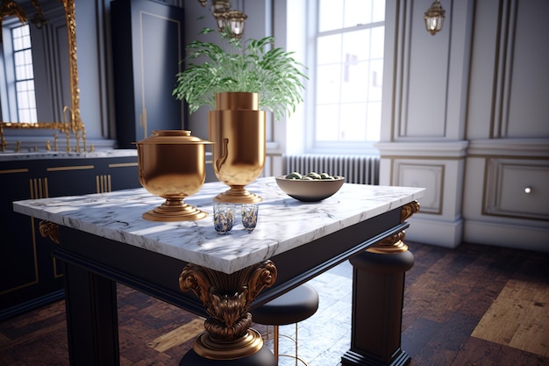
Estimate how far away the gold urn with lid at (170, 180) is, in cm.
100.7
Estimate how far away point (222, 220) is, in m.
0.894
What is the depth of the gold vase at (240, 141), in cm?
124.3
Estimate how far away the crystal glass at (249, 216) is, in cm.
92.1
